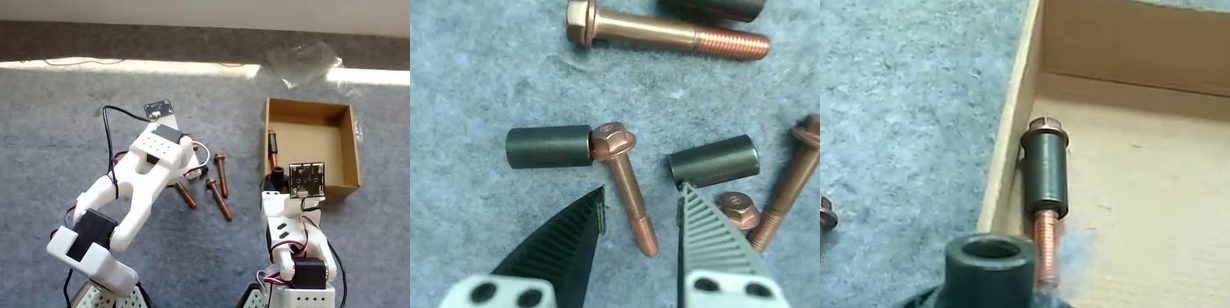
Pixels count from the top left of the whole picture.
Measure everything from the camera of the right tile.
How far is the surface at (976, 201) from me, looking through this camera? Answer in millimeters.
236
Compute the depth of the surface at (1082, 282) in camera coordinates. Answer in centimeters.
21.5
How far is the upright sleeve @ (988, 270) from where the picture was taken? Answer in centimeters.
10.5
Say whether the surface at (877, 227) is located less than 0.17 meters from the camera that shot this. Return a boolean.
False
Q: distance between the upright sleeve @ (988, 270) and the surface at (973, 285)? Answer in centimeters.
0.4
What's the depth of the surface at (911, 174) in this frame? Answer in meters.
0.243
